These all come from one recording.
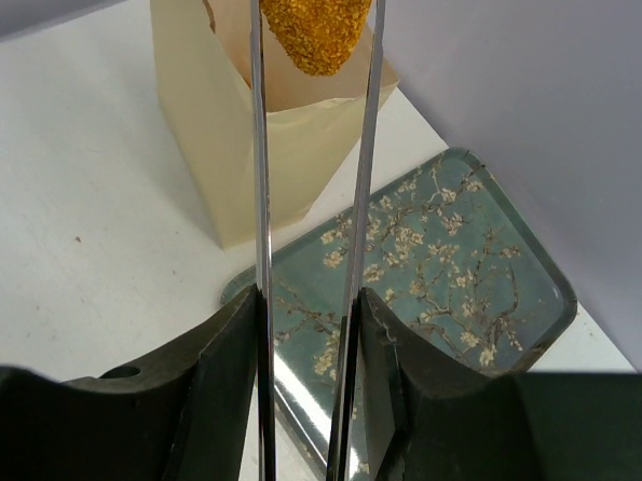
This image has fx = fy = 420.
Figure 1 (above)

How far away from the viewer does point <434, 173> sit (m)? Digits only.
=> 0.618
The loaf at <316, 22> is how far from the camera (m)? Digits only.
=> 0.220
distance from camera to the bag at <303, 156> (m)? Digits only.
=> 0.337
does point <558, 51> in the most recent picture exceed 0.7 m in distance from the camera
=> no
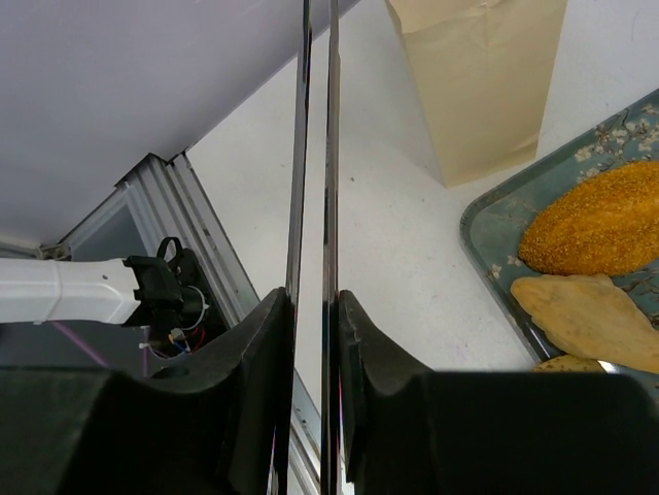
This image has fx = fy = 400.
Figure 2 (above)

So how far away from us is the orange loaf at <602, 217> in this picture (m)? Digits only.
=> 0.385
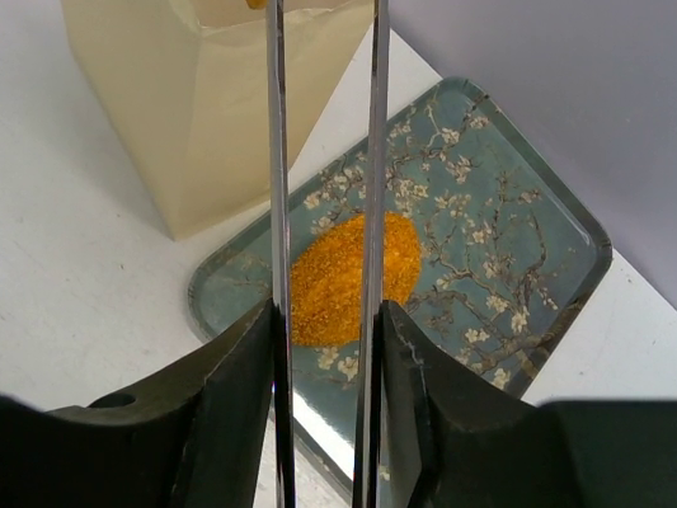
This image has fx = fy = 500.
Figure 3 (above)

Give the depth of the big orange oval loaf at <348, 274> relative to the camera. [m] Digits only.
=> 0.430
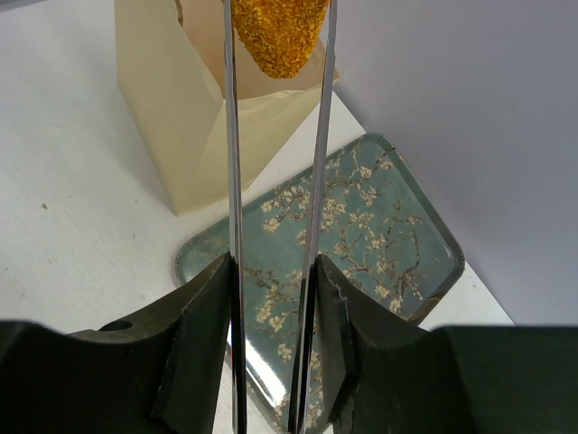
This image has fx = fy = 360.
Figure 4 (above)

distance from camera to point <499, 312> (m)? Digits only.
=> 0.670
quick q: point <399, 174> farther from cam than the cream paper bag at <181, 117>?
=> yes
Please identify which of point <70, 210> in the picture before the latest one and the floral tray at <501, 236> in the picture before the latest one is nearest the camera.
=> point <70, 210> in the picture before the latest one
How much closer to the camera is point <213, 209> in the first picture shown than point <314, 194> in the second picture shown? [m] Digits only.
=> 0.124
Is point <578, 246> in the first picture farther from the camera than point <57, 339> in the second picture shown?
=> no
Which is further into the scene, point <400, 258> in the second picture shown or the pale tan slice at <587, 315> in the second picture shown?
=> point <400, 258> in the second picture shown
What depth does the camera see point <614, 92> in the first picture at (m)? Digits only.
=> 0.450
